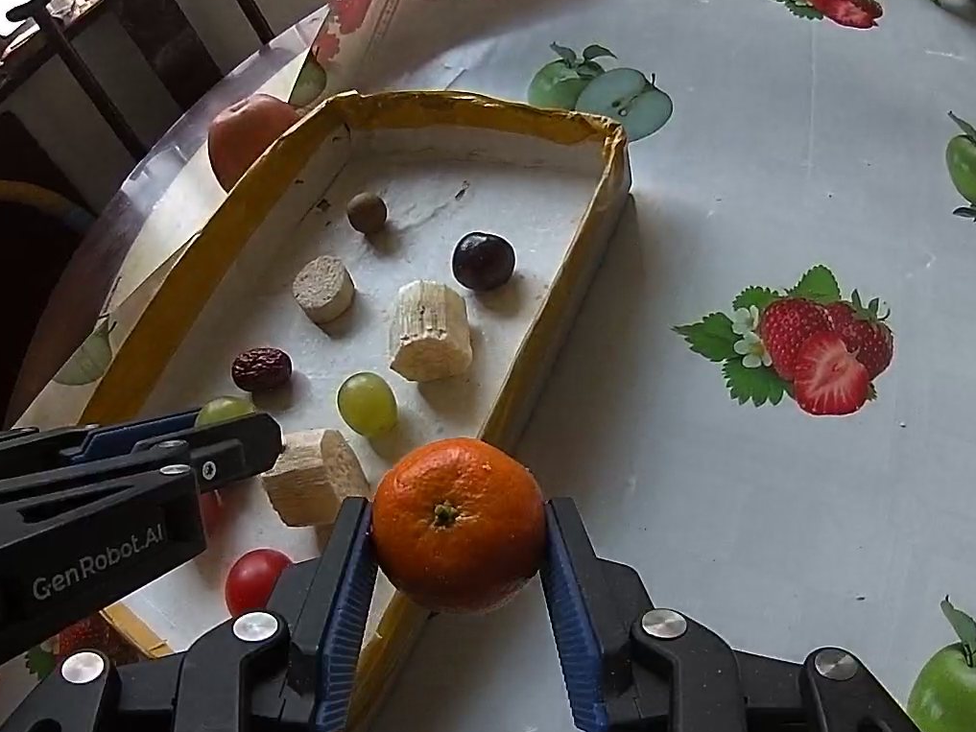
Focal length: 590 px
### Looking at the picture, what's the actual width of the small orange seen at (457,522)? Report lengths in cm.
3.2 cm

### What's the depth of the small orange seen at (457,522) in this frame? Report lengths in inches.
4.0 in

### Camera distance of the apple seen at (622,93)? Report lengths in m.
0.310 m

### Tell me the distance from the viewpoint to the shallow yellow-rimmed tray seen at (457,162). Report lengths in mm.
322 mm

